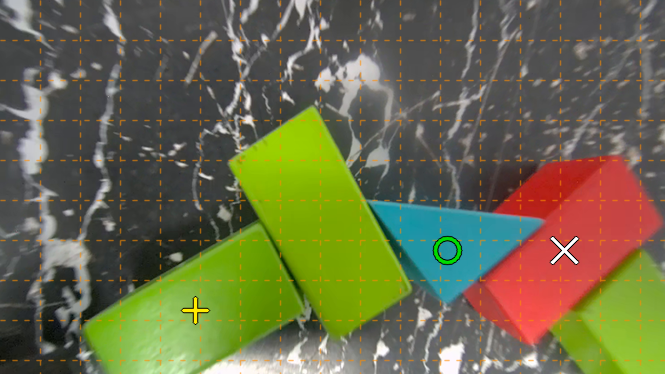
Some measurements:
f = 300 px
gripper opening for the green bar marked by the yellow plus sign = 30 millimeters.
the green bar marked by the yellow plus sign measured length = 61 millimeters.
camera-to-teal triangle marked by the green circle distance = 96 millimeters.
